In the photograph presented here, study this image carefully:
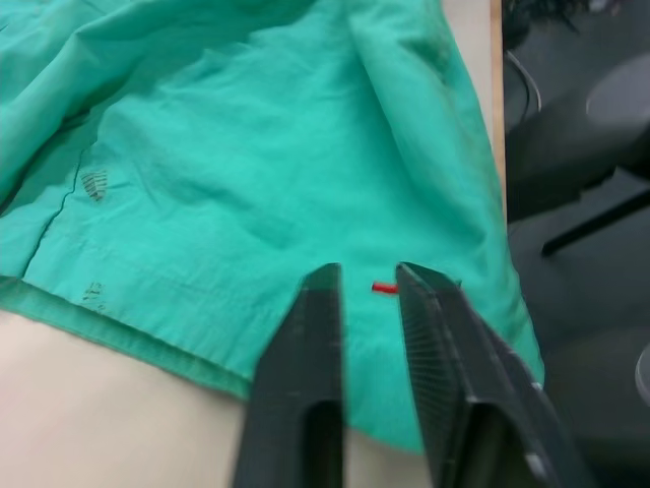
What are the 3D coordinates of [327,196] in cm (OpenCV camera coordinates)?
(0.1, -2.1, 18.0)

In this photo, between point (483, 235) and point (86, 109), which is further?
point (86, 109)

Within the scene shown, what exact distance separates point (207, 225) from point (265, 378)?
0.122 m

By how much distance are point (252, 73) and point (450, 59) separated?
0.101 m

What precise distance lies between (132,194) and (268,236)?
6.8cm

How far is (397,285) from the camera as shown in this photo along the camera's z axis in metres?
0.099

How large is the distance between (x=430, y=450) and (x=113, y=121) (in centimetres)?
20.2

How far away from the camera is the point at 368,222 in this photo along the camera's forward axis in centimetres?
16.5

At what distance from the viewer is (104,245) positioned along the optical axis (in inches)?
6.62

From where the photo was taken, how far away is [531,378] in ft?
0.200

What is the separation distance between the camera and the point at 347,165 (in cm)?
18.8

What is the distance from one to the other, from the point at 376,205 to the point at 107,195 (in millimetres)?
122

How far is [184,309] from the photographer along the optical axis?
6.10 inches

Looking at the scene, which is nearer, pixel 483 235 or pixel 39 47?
pixel 483 235

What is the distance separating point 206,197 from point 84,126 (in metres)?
0.079

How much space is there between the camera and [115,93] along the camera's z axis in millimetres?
205

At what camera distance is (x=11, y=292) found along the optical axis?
0.174 m

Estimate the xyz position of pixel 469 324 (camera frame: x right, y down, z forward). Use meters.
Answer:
(0.025, 0.014, 0.068)

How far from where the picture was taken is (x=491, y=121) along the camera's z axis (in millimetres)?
222

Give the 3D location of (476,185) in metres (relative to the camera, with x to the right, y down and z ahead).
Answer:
(0.058, -0.022, 0.152)
